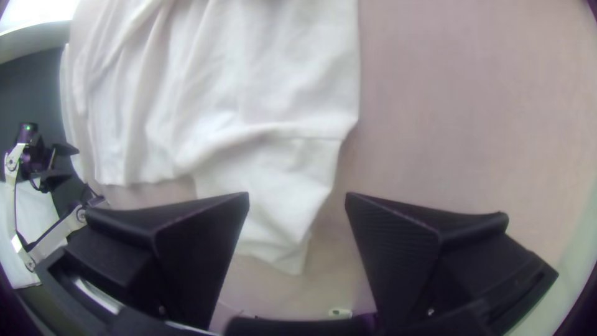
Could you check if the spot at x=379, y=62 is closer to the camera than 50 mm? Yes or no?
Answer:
No
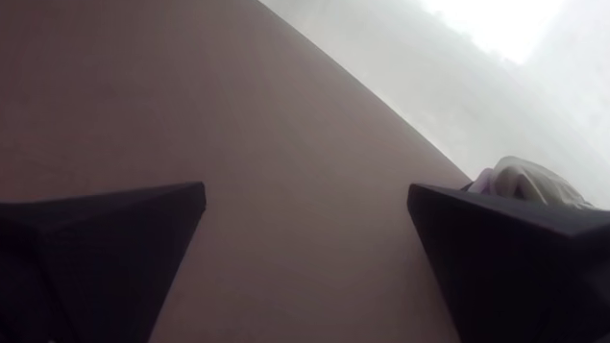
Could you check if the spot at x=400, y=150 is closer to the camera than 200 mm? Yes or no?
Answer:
No
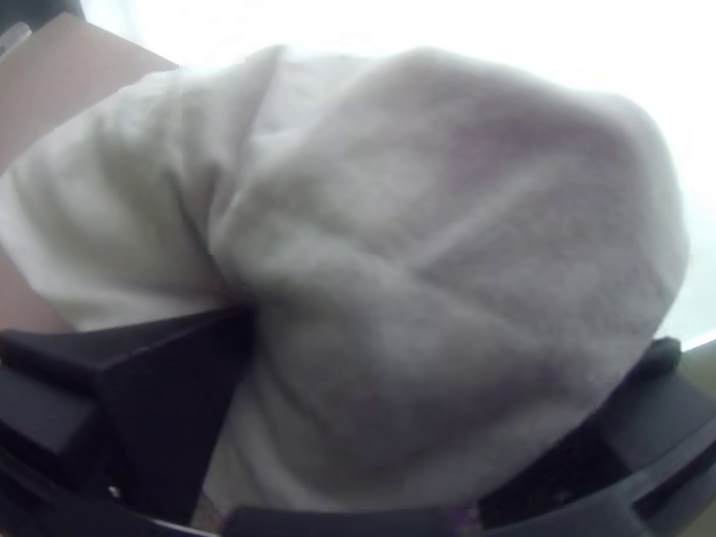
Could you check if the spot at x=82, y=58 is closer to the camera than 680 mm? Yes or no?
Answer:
Yes
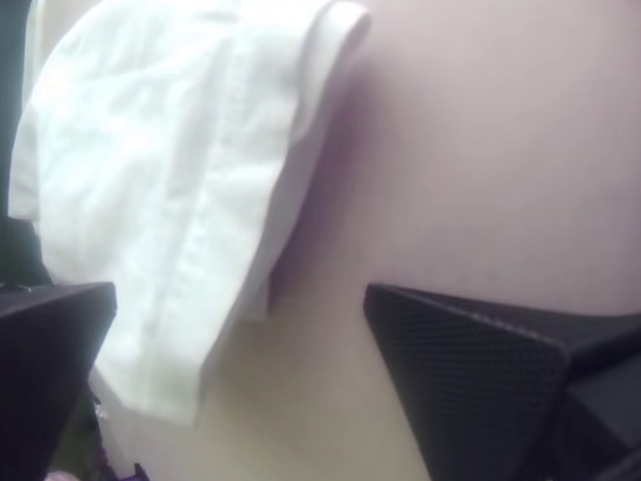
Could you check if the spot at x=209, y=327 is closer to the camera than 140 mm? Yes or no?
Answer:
Yes
